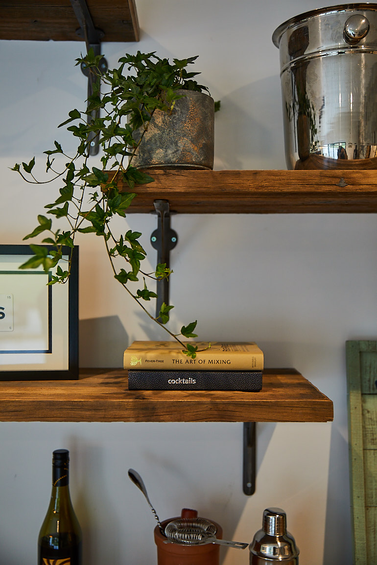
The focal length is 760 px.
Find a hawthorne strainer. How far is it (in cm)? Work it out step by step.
Position in the image: (196, 532)
Edges: (165, 527), (247, 544)
Size in pixels = sqrt((247 - 165)^2 + (544 - 527)^2) = 84 px
Actual size ≈ 13.2 cm
Depth = focal length * actual size / size in pixels = 760 * 13.2 / 84 = 119.4 cm
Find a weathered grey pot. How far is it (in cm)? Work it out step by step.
Position in the image: (180, 135)
Edges: (137, 168), (213, 104)
Size in pixels = sqrt((213 - 137)^2 + (168 - 104)^2) = 99 px
Actual size ≈ 14.9 cm
Depth = focal length * actual size / size in pixels = 760 * 14.9 / 99 = 114.4 cm
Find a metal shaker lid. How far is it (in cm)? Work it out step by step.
Position in the image: (274, 538)
Edges: (271, 507), (276, 560)
Size in pixels = sqrt((276 - 271)^2 + (560 - 507)^2) = 53 px
Actual size ≈ 8.1 cm
Depth = focal length * actual size / size in pixels = 760 * 8.1 / 53 = 116.2 cm
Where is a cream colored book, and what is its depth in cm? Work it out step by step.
Position in the image: (201, 360)
Edges: (123, 356), (262, 357)
Size in pixels = sqrt((262 - 123)^2 + (357 - 356)^2) = 139 px
Actual size ≈ 20.6 cm
Depth = focal length * actual size / size in pixels = 760 * 20.6 / 139 = 112.6 cm
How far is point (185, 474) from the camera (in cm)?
131.9
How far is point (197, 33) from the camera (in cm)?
133.1
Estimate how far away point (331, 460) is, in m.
1.315
